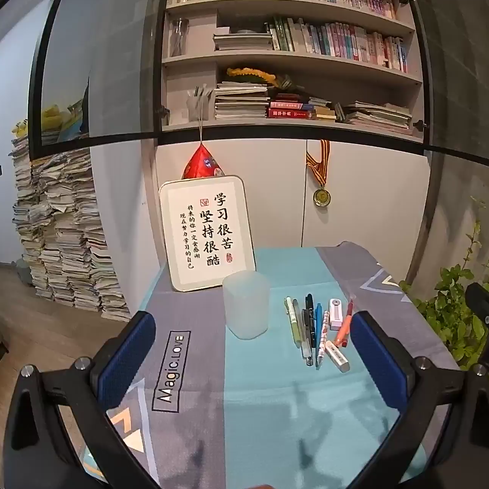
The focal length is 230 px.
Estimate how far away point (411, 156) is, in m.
0.703
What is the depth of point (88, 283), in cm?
101.4
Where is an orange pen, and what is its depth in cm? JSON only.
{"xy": [342, 337], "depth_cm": 35.6}
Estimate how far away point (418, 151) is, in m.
0.717
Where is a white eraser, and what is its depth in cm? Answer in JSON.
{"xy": [335, 309], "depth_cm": 41.5}
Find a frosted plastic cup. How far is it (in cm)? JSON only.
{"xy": [245, 289], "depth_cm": 35.7}
